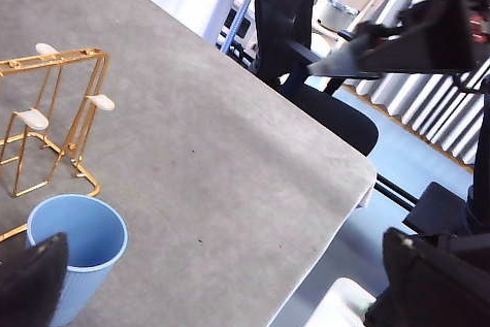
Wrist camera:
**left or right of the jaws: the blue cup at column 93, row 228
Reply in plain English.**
From the hand's current position, the blue cup at column 93, row 228 is to the left.

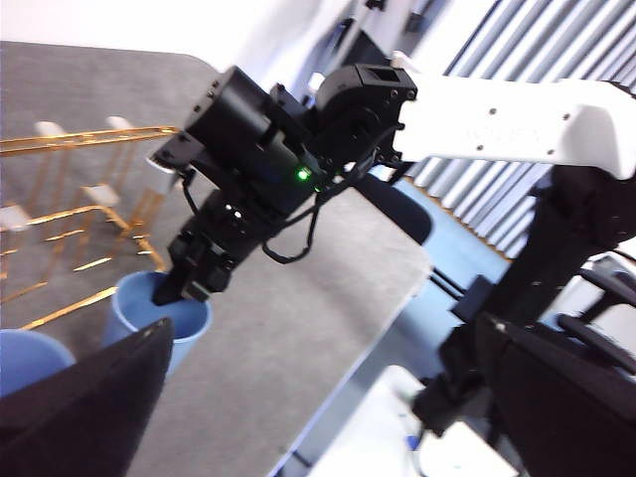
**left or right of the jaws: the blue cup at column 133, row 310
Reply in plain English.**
From the hand's current position, the blue cup at column 133, row 310 is to the left.

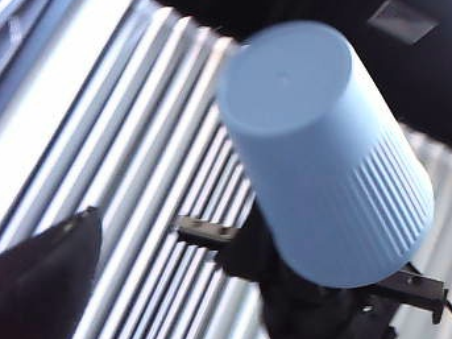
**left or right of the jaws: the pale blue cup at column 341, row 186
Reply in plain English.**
From the hand's current position, the pale blue cup at column 341, row 186 is to the right.

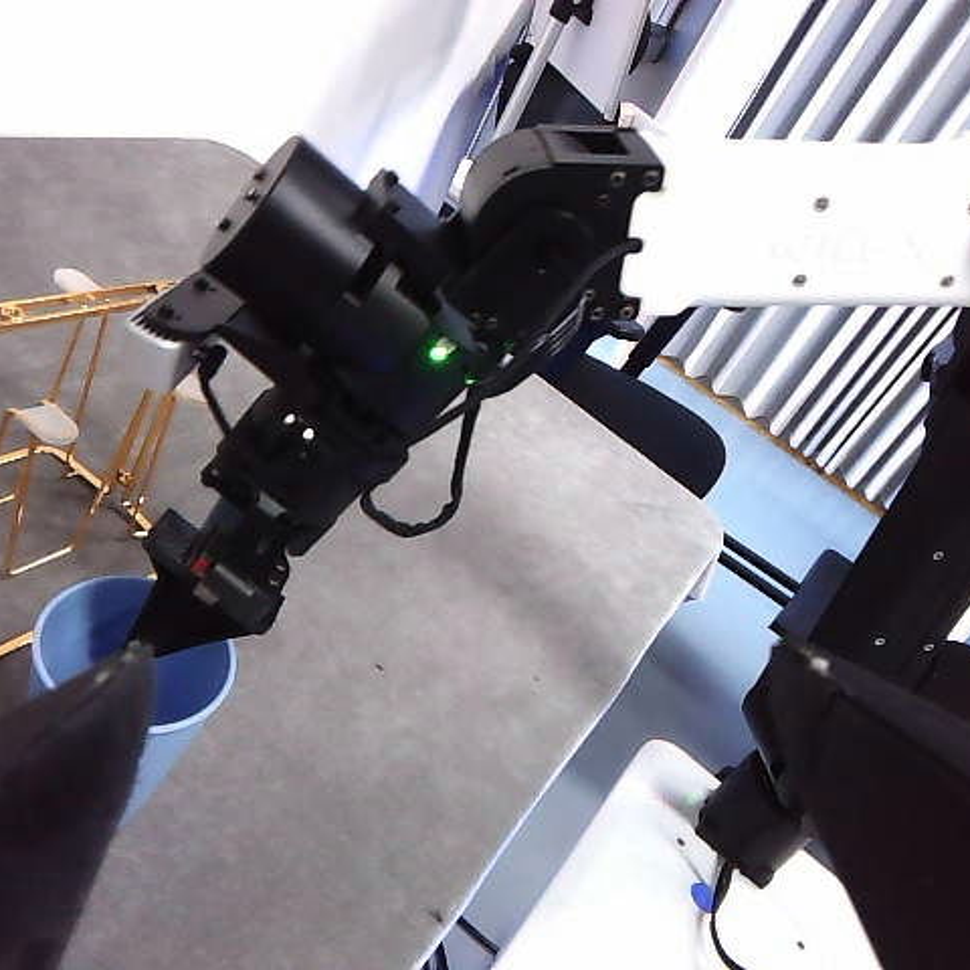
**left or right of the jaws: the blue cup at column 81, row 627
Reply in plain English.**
From the hand's current position, the blue cup at column 81, row 627 is to the left.

